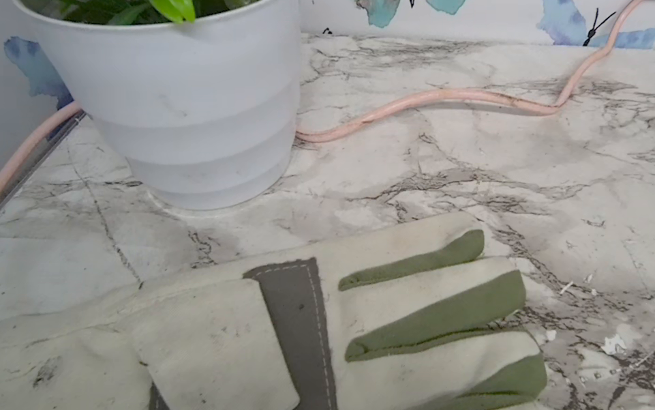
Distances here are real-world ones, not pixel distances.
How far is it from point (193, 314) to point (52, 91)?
0.269 meters

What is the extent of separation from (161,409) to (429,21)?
398mm

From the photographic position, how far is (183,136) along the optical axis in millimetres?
248

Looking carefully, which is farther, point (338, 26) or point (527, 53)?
point (338, 26)

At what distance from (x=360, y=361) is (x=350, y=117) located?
19.5 centimetres

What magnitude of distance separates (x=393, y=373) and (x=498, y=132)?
0.203 metres

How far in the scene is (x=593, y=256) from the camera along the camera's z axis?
0.802ft

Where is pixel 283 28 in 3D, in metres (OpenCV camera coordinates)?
(-0.020, -0.084, 0.238)

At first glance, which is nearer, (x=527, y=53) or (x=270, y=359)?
(x=270, y=359)

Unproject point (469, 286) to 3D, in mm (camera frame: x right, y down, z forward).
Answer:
(73, 38, 226)

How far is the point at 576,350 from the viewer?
20.9 centimetres

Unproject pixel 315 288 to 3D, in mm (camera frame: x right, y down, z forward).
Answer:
(-4, 39, 241)

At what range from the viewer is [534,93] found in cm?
35.9

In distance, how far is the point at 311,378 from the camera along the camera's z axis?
209 millimetres

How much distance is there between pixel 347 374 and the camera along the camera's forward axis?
0.673 feet

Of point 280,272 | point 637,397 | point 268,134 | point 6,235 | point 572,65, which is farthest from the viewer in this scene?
point 572,65

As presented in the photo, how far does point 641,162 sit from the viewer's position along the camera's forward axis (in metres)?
0.292

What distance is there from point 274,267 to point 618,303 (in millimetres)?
184

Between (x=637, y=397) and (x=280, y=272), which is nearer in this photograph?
(x=637, y=397)

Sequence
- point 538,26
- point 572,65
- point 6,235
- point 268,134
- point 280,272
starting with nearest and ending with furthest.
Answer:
point 280,272 < point 268,134 < point 6,235 < point 572,65 < point 538,26

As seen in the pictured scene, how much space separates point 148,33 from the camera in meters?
0.203

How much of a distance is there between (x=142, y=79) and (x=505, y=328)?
20.1 cm

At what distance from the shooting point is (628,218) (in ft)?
0.852
